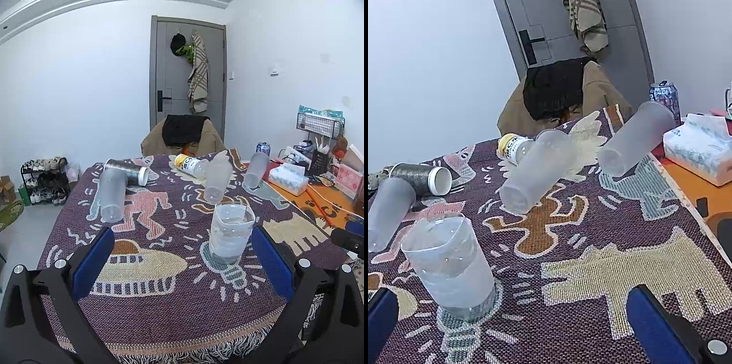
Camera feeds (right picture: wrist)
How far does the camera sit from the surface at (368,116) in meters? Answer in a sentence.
It's 1.850 m away.

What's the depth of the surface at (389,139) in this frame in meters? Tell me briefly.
Approximately 1.949 m.

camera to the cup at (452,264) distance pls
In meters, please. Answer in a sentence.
It's 0.238 m away.

